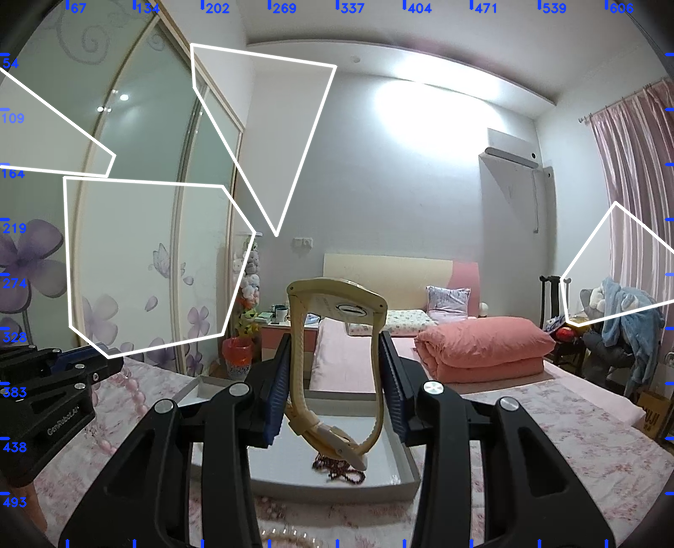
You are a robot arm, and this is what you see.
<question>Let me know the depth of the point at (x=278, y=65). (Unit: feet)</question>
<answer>6.8 feet</answer>
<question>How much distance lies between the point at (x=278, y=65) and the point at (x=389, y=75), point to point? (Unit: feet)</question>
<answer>3.9 feet</answer>
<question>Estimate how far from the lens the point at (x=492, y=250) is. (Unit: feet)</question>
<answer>7.5 feet</answer>
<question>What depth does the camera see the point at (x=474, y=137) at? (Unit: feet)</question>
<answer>7.4 feet</answer>
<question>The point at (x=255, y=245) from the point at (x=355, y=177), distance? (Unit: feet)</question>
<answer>3.5 feet</answer>
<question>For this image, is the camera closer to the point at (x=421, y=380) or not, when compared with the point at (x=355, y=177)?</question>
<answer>yes</answer>
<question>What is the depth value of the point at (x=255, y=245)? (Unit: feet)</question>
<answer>7.0 feet</answer>
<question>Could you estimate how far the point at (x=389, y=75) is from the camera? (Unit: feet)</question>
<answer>7.2 feet</answer>
